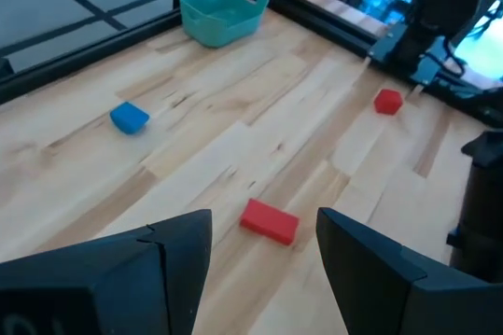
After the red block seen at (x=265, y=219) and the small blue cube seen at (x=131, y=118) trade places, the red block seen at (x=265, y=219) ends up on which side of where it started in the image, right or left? left
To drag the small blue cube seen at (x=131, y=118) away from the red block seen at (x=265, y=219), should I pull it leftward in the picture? yes
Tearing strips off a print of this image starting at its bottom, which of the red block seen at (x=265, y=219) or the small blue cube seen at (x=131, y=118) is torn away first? the red block
